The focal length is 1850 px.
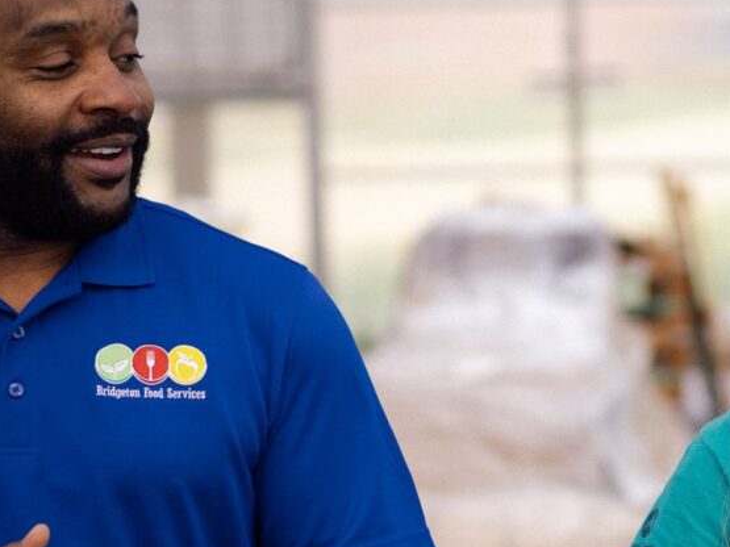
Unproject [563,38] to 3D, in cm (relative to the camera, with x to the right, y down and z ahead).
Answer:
(111, -131, 1032)

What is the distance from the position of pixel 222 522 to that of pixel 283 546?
2.4 inches

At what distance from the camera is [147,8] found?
5.63 m

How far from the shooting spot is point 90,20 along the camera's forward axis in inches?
62.0

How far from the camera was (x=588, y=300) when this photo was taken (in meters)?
6.34

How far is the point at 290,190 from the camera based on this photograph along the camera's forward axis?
41.6 ft

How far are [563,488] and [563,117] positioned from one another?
8932mm

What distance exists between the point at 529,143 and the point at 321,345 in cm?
1364

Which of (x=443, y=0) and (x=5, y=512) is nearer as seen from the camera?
(x=5, y=512)

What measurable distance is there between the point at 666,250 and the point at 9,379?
5.99 metres

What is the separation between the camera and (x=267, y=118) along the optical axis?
13.0 m

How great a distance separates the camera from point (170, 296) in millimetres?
1615

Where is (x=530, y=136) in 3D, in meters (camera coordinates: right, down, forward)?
(1.31, -1.09, 14.64)

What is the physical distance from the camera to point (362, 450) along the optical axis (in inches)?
62.6

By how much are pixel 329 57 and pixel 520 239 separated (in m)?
6.66

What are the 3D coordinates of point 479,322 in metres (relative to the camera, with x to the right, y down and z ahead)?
(0.38, 0.16, 6.18)

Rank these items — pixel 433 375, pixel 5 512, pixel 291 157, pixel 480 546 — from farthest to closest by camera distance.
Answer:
pixel 291 157, pixel 433 375, pixel 480 546, pixel 5 512

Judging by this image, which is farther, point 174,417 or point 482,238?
point 482,238

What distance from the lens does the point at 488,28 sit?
12.9 metres

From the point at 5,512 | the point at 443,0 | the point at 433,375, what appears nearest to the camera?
the point at 5,512

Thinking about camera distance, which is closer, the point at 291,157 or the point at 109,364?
the point at 109,364

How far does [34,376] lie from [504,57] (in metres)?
11.0

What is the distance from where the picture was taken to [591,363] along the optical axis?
590 cm
